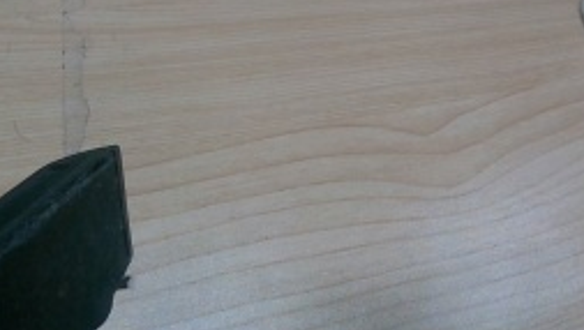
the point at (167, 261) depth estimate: 6 in
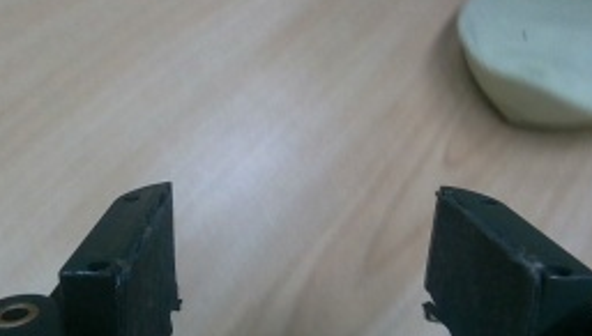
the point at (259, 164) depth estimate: 6 in
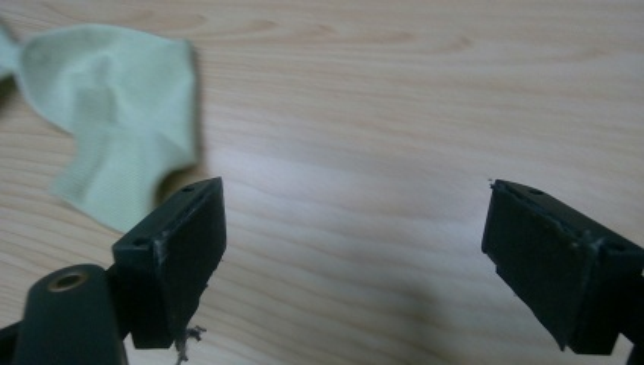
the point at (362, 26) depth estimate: 8 in
